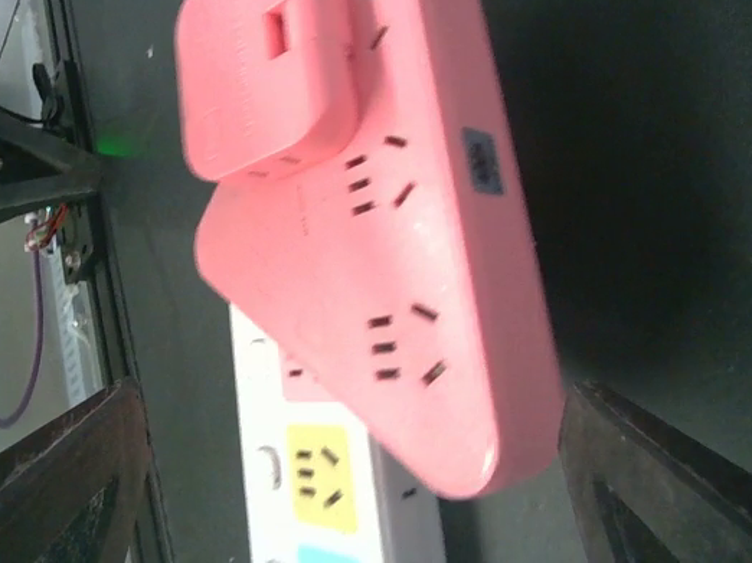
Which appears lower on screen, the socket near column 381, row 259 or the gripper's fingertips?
the gripper's fingertips
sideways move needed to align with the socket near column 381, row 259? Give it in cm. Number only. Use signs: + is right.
+0.7
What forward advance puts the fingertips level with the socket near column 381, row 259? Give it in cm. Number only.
5.0
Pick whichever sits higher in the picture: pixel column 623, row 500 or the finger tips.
the finger tips
